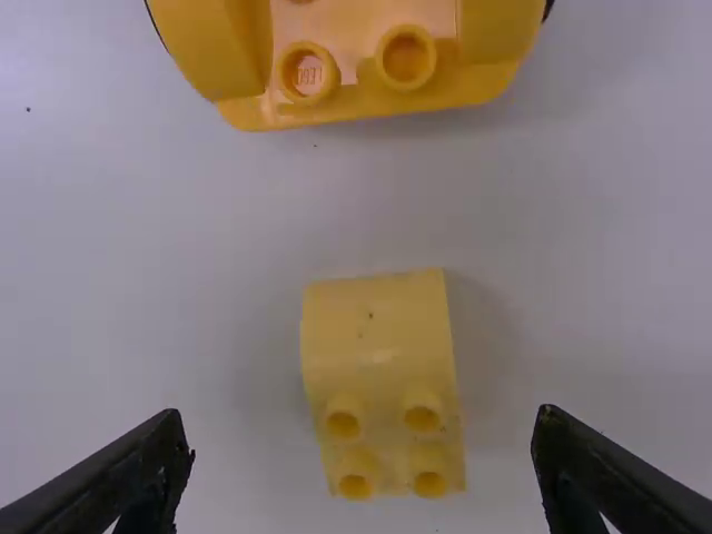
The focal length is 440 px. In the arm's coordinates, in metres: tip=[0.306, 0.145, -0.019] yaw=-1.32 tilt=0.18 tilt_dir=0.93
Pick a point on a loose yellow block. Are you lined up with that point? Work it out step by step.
Loose yellow block: at (379, 322)
Spot straight below the gripper: (360, 432)
Error right in the picture ≈ 0.004 m
Error up in the picture ≈ 0.027 m
Picture right, in the arm's axes = (cos(yaw), sin(yaw)) = (cos(-1.32), sin(-1.32)) = (0.248, -0.969)
Picture up, in the arm's axes = (-sin(yaw), cos(yaw)) = (0.969, 0.248)
Move = error right × picture right + error up × picture up = 0.004 × (0.248, -0.969) + 0.027 × (0.969, 0.248) = (0.027, 0.003) m
Goal = tip + move = (0.306, 0.145) + (0.027, 0.003) = (0.333, 0.148) m
Distance to move = √(0.027² + 0.003²) = 0.027 m
Lined up (within 0.02 m)? 0.027 ≥ 0.02, so no
